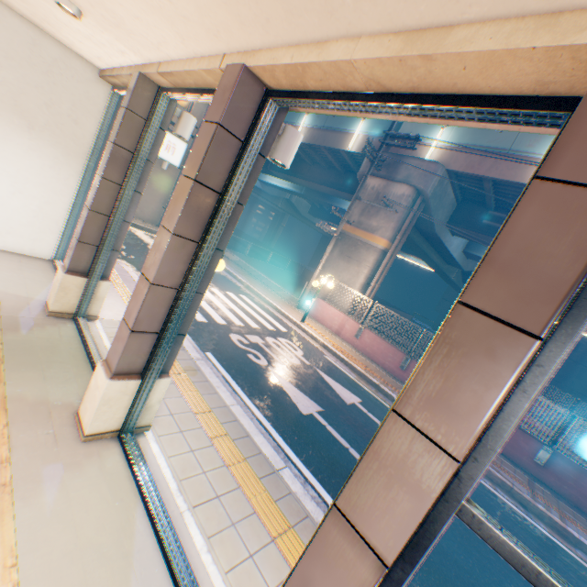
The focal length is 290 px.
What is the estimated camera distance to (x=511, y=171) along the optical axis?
12.4 metres

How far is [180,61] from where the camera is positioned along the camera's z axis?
3676mm

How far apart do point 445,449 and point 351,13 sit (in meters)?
2.42

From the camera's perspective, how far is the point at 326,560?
1.41 meters

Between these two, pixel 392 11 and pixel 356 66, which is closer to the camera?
pixel 392 11

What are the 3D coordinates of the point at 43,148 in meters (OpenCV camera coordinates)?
(-5.25, -3.05, 6.16)

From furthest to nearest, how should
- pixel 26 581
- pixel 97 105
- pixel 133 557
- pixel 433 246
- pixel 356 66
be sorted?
pixel 433 246 > pixel 97 105 > pixel 133 557 > pixel 26 581 > pixel 356 66

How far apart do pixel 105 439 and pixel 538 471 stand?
1142 centimetres

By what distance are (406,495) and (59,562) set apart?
2.82 meters

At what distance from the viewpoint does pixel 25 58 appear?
5.47 m

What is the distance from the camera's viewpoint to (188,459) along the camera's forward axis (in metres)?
3.71

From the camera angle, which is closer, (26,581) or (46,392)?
(26,581)

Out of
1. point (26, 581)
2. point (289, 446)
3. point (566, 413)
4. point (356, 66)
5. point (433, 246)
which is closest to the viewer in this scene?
point (356, 66)

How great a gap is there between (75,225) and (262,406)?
628 cm

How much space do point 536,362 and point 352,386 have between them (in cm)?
854

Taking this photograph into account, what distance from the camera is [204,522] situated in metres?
3.09

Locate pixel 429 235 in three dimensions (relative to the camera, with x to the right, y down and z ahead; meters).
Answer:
(8.14, -3.48, 17.55)

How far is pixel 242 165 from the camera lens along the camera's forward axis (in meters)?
3.02

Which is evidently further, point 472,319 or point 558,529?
point 558,529

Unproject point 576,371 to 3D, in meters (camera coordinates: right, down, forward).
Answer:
(39.50, 10.95, 40.97)

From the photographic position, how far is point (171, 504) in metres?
3.11

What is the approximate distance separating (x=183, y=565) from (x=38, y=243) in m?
7.42

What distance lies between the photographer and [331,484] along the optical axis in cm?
482
